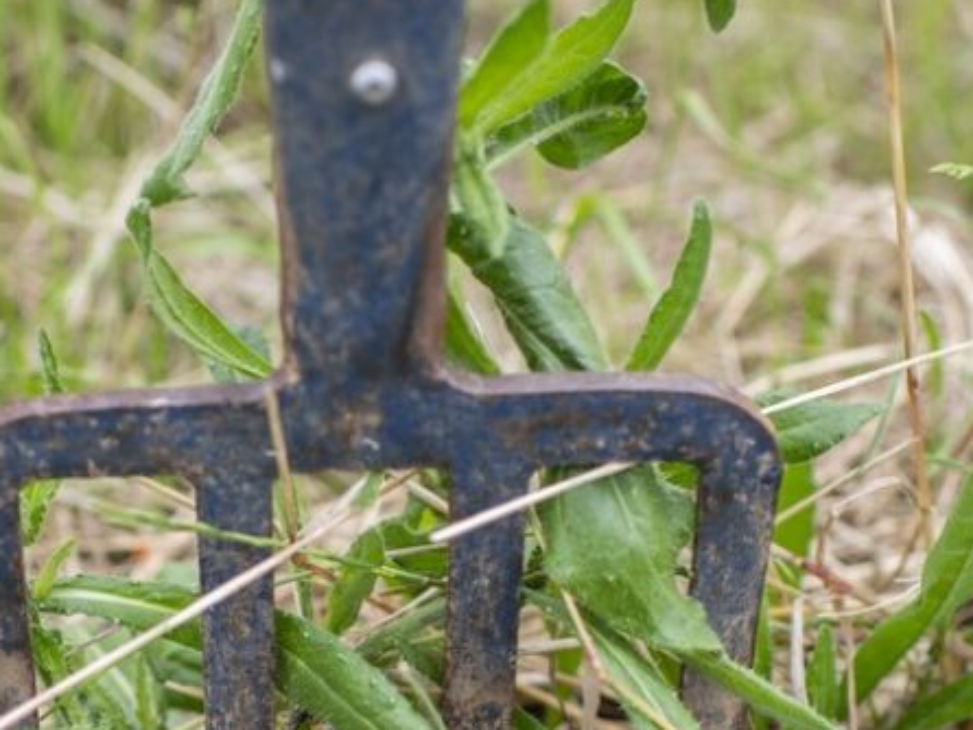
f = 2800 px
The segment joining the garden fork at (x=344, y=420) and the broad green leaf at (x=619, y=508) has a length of 2.5 inches.
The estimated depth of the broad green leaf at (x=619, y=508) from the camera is 23.3 inches.
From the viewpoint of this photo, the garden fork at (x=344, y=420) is 22.6 inches away.
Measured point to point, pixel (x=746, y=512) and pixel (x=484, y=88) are 4.1 inches apart.
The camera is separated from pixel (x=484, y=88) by 22.6 inches.
